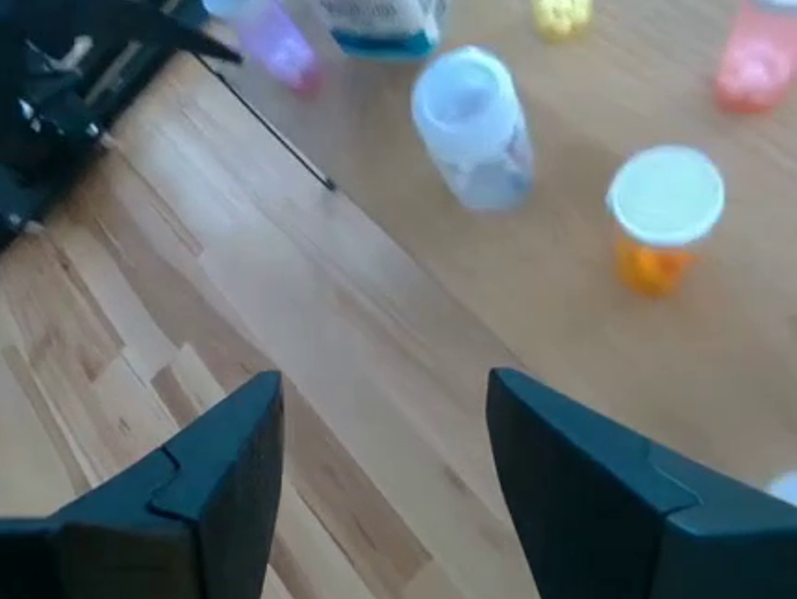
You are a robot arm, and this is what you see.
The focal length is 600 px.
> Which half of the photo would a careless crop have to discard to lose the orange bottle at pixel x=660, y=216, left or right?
right
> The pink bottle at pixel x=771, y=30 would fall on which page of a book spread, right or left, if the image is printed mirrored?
left
